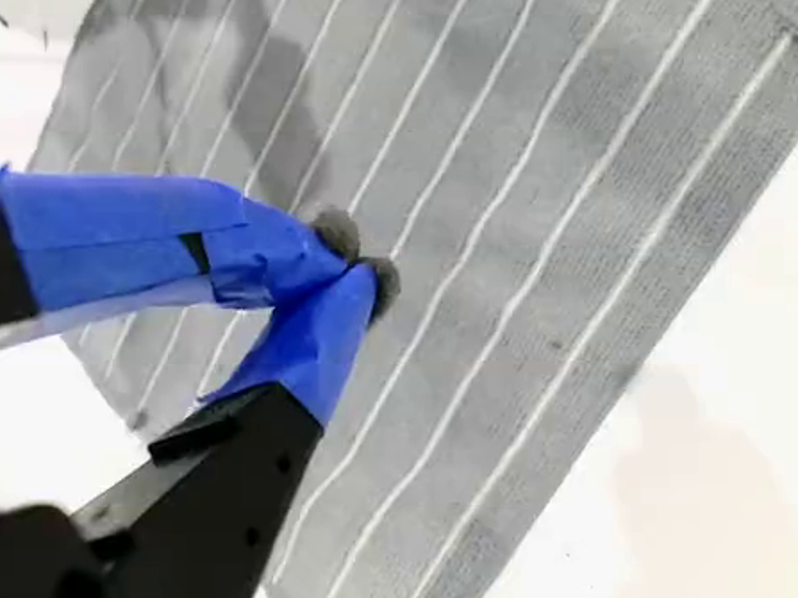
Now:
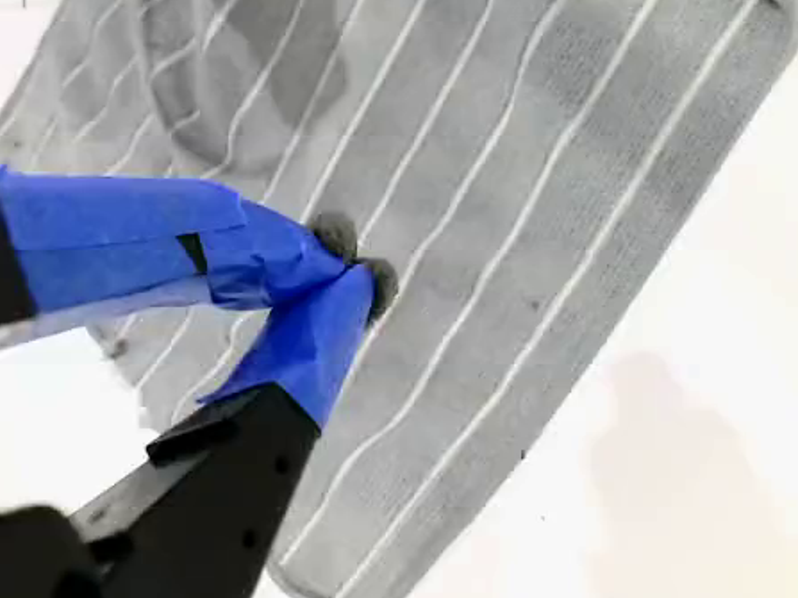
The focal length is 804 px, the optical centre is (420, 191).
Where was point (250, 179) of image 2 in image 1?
hidden
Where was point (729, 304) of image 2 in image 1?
[760, 343]
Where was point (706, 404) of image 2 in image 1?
[738, 447]
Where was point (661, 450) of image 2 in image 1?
[693, 495]
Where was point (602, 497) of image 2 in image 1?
[632, 543]
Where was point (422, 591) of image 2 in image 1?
out of view
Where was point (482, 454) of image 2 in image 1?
[508, 498]
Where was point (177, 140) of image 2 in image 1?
hidden
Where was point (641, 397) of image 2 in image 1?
[671, 439]
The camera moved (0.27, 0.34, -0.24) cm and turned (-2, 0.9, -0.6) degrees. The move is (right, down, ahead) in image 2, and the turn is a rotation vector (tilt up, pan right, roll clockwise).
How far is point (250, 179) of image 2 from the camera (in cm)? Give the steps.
Same point in image 1: hidden, so can't triangulate
Estimated depth ≈ 27.8 cm
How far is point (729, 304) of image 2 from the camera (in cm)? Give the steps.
Same point in image 1: (760, 343)
Lens distortion: small
Corrected for the turn = (760, 343) rotated by (2, -0.9, 0.6) degrees = (742, 317)
Shift in x = 742 − 729 = 13 px
Pixels from centre = 742 − 420 = 322 px
Depth = (focal length × move right − pixels from centre × move ahead) / shift = (804 × 0.27 − 322 × (-0.24)) / 13 = (217.08 − (-77.28)) / 13 = 294.36 / 13 = 22.6 cm
